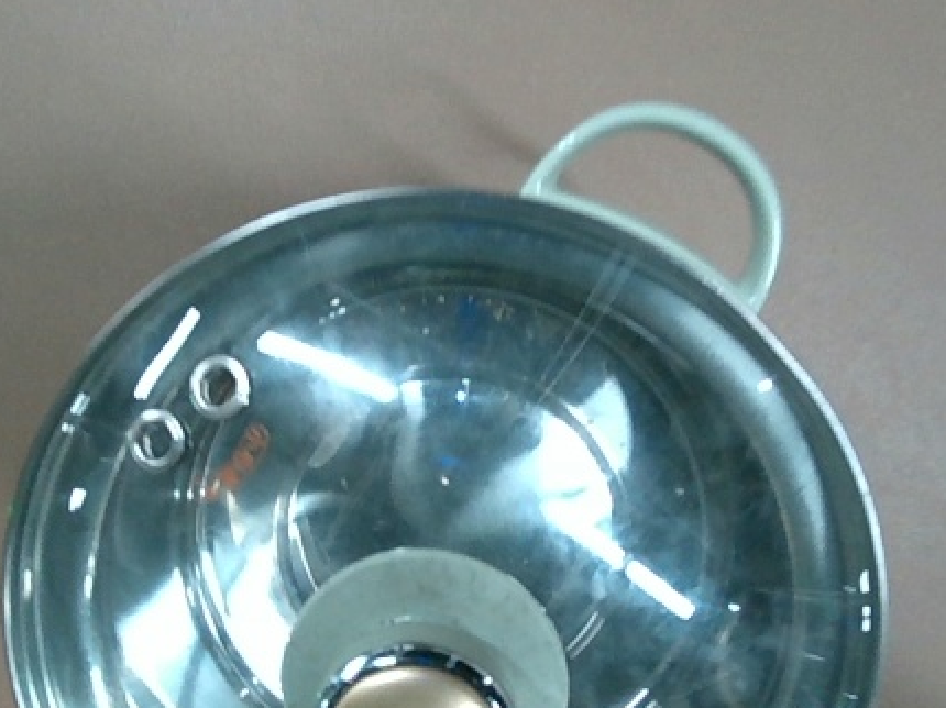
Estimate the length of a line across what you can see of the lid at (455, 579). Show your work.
True span ≈ 23.3 cm
Endpoints: (7, 579), (881, 579)
Span in the image = 881 - 7 = 874 px
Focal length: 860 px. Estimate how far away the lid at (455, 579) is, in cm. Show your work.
Depth = focal length * true span / span in the image = 860 * 23.3 / 874 = 22.9 cm
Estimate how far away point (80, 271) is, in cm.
35.1
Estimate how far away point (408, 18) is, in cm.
32.8
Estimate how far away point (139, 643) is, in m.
0.247
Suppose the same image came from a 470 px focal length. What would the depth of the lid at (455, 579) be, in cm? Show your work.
Depth = focal length * true span / span in the image = 470 * 23.3 / 874 = 12.5 cm
